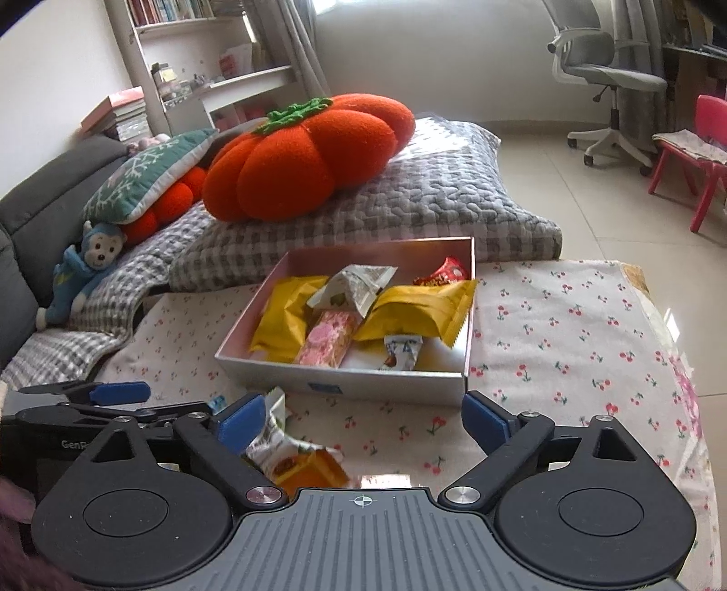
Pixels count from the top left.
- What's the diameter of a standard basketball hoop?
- A standard basketball hoop is about 46 cm (18 inches) in diameter.
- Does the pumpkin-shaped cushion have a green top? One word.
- Yes
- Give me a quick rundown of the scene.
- A gripper is facing a table with a cherry-print cloth, where an open box holds several snack-style packets. Behind it is a grey sofa with a big orange pumpkin-shaped cushion and a blue plush toy. Shelves, an office chair and a red chair are further back.
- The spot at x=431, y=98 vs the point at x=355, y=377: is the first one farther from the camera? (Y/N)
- Y
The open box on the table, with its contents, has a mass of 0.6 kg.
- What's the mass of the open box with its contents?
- 0.6 kg
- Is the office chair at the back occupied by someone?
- No, nobody is sitting in it.
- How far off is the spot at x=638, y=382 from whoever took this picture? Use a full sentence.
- The distance from the camera to the spot at x=638, y=382 is 23.0cm.
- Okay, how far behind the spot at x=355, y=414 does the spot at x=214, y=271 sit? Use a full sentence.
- Taking the spot at x=355, y=414 as the reference, the spot at x=214, y=271 is farther away by 22.6cm.
